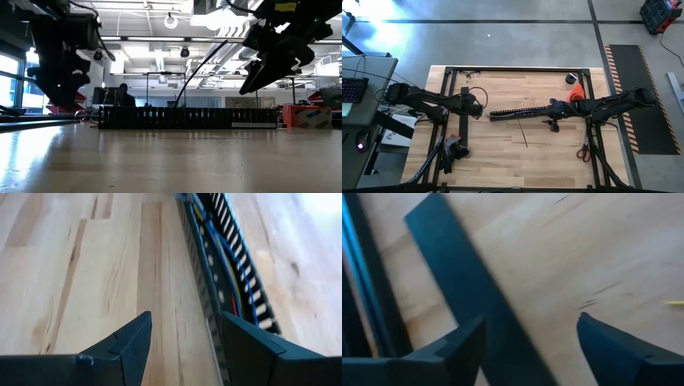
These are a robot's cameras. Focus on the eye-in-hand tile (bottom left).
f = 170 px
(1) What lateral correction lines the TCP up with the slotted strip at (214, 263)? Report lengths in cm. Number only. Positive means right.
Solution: +4.4
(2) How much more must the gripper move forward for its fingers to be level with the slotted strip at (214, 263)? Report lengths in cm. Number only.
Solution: 12.3
